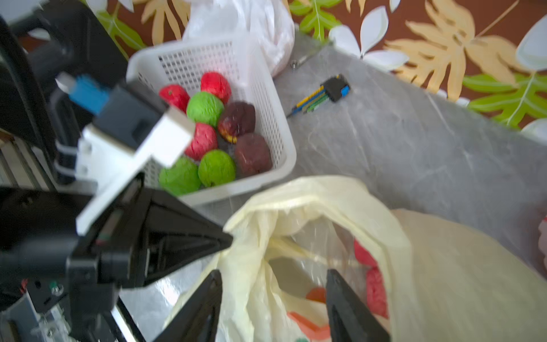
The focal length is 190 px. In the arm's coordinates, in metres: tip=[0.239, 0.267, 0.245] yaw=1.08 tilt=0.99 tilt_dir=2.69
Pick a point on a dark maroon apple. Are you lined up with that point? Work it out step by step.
Dark maroon apple: at (238, 118)
Where the gripper would land if it went straight down: (280, 287)
Offset right in the picture ≈ -0.074 m
Offset up in the picture ≈ 0.253 m
Picture right, in the arm's axes = (cos(yaw), sin(yaw)) = (cos(1.08), sin(1.08)) = (0.471, 0.882)
Picture up, in the arm's axes = (-sin(yaw), cos(yaw)) = (-0.882, 0.471)
Move = offset right · picture right + offset up · picture up = -0.074 · (0.471, 0.882) + 0.253 · (-0.882, 0.471) = (-0.258, 0.054) m
Goal = tip + move = (0.239, 0.267) + (-0.258, 0.054) = (-0.019, 0.321) m
Length of the move = √((-0.258)² + 0.054²) = 0.264 m
Lined up (within 0.02 m)? 0.264 ≥ 0.02, so no
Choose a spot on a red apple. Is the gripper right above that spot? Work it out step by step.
Red apple: at (173, 93)
Where the gripper would land if it went straight down: (280, 287)
Offset right in the picture ≈ -0.210 m
Offset up in the picture ≈ 0.314 m
Picture right, in the arm's axes = (cos(yaw), sin(yaw)) = (cos(1.08), sin(1.08)) = (0.471, 0.882)
Picture up, in the arm's axes = (-sin(yaw), cos(yaw)) = (-0.882, 0.471)
Move = offset right · picture right + offset up · picture up = -0.210 · (0.471, 0.882) + 0.314 · (-0.882, 0.471) = (-0.376, -0.037) m
Goal = tip + move = (0.239, 0.267) + (-0.376, -0.037) = (-0.137, 0.230) m
Length of the move = √((-0.376)² + (-0.037)²) = 0.378 m
Lined up (within 0.02 m)? 0.378 ≥ 0.02, so no
